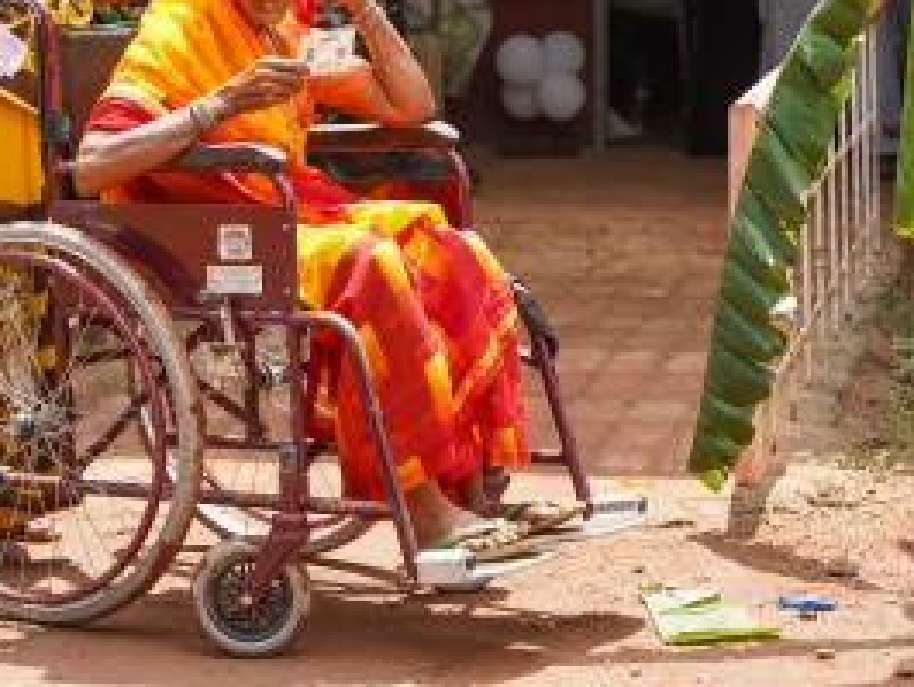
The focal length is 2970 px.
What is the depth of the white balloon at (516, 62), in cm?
1198.4
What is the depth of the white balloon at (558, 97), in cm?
1199.2
